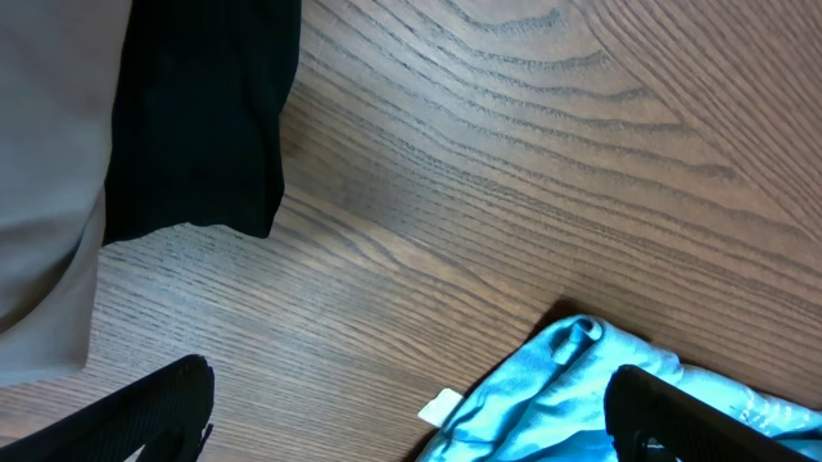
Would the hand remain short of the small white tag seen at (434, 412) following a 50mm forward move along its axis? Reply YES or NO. YES.
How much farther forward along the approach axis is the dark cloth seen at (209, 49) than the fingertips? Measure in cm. Approx. 4.0cm.
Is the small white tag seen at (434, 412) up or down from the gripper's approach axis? Go down.
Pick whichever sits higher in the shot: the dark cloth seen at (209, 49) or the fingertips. In the shot, the dark cloth seen at (209, 49) appears higher than the fingertips.
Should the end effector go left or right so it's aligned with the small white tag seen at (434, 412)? Hmm, right.
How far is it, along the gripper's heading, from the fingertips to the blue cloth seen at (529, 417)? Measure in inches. Looks like 4.2in.
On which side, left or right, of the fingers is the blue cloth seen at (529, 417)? Going by the photo, right.
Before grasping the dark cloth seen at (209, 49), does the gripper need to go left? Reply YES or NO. YES.
